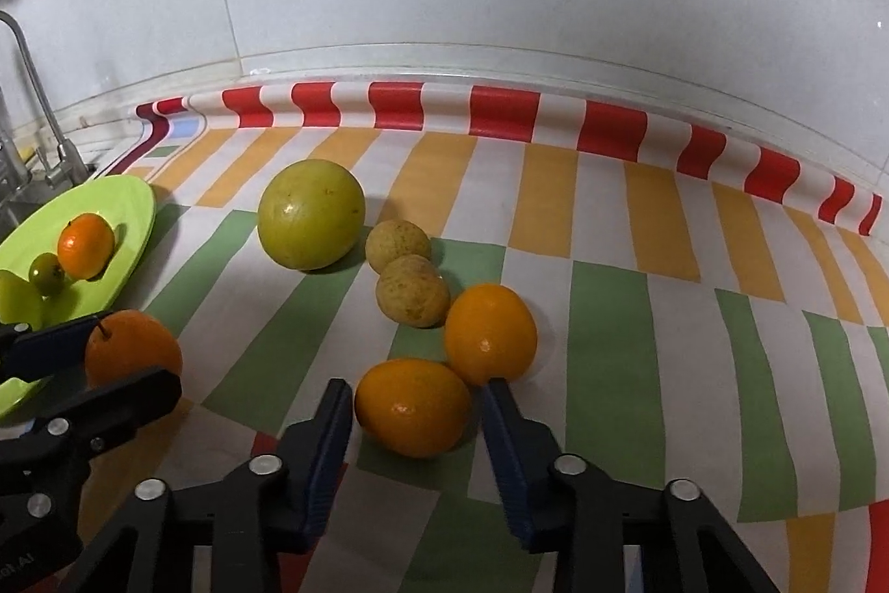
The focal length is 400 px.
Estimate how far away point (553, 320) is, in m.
0.16
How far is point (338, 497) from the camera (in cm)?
11.4
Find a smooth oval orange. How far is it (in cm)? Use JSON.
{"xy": [412, 406], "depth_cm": 11.0}
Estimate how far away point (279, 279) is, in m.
0.18
